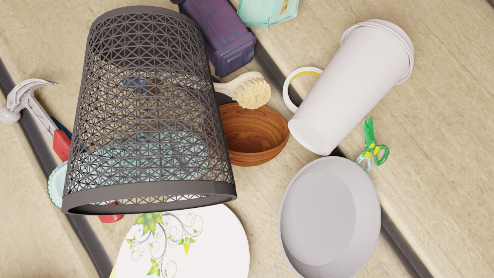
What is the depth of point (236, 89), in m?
0.590
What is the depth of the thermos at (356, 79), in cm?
58.3
